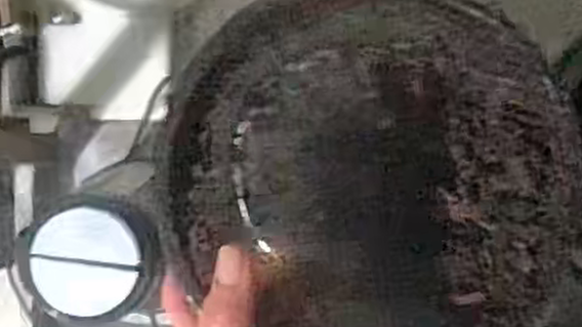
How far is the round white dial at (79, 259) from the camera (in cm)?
43.7
